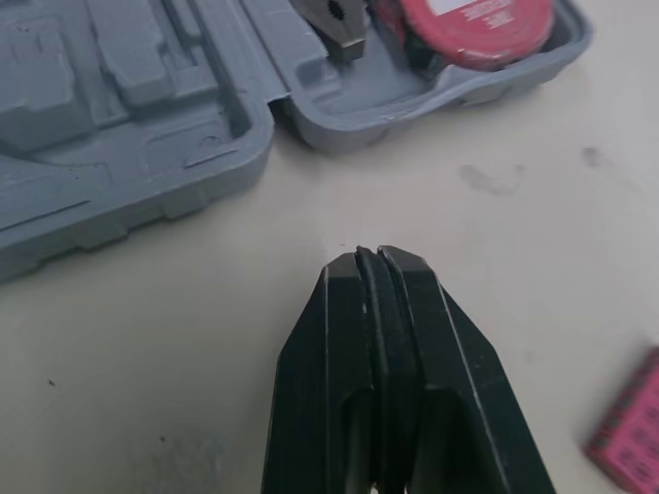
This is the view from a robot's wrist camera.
- Which is at a greater distance from the camera, pixel 470,87 or pixel 143,437? Use a full sentence.
- Measured from the camera, the farther of pixel 470,87 and pixel 143,437 is pixel 470,87.
- What is the distance between pixel 247,131 and pixel 600,417, measured point to point? Use a full sentence.
- From pixel 247,131 to pixel 600,417 it is 124 millimetres.
- how far away is pixel 247,131 from the camera in this shot
Use a full sentence.
- The range from the camera to pixel 247,131 is 111 millimetres.
